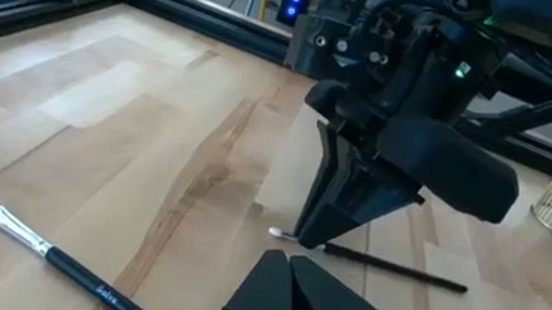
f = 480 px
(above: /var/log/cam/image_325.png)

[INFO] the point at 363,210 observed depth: 29.4 cm
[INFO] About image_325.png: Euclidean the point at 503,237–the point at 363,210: 19.7 cm
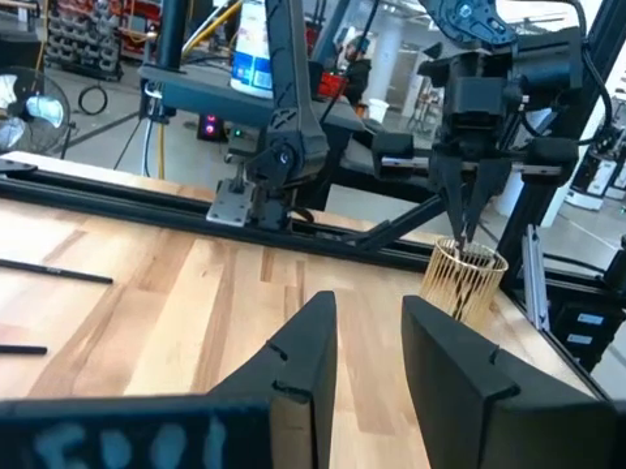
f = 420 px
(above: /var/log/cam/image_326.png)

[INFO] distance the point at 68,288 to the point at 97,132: 343.5 cm
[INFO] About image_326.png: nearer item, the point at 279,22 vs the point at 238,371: The point at 238,371
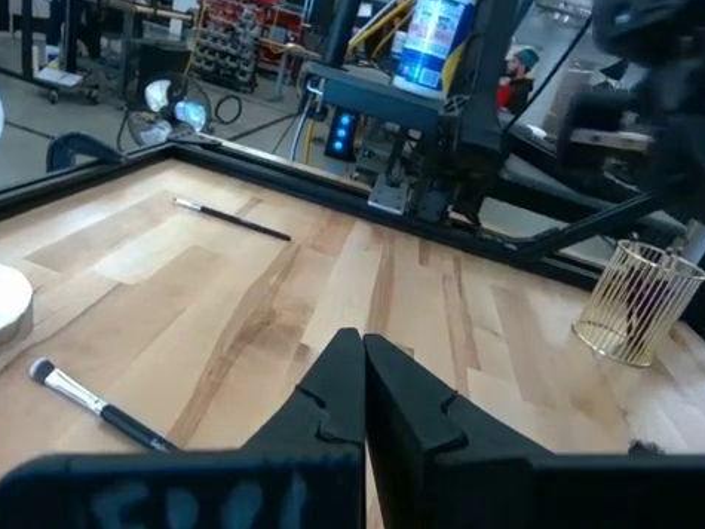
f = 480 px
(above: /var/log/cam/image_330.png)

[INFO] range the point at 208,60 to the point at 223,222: 469.0 cm
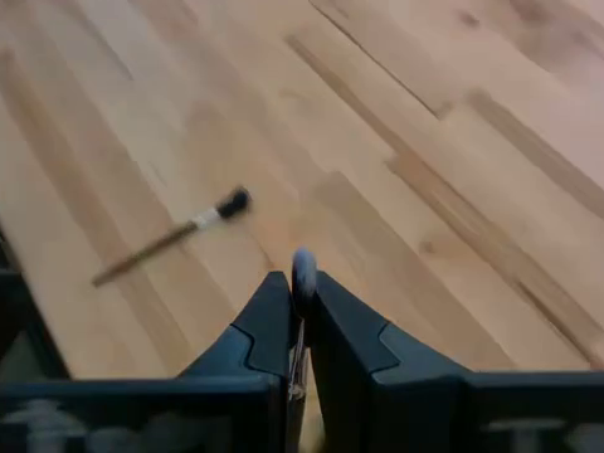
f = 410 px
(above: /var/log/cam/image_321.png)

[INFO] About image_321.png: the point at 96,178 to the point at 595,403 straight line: 39.7 cm
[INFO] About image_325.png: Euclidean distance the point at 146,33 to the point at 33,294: 40.7 cm
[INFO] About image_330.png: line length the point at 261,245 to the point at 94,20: 420.2 cm
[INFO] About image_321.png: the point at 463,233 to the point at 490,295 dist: 4.7 cm
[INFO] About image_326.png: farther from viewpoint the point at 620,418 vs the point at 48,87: The point at 48,87
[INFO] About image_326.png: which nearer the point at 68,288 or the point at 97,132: The point at 68,288
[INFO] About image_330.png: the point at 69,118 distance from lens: 330.1 cm
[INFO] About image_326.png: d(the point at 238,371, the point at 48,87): 332.4 cm
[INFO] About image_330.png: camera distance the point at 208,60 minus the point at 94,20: 91.8 cm
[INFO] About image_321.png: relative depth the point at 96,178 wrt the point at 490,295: 6.3 cm
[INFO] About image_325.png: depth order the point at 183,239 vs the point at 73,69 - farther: The point at 73,69
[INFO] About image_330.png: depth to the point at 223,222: 51.0 cm
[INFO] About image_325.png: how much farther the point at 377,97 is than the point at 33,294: 7.0 cm
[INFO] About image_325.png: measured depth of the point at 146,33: 55.9 cm
